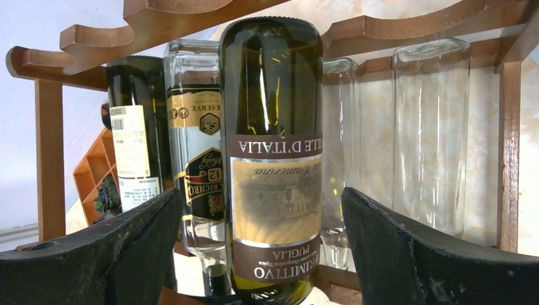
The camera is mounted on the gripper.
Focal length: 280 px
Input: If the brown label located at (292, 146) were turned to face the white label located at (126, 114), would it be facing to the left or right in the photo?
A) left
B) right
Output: A) left
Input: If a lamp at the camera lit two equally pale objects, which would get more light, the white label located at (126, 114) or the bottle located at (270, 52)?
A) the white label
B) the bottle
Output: B) the bottle
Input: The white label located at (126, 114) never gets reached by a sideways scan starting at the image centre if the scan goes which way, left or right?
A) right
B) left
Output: A) right
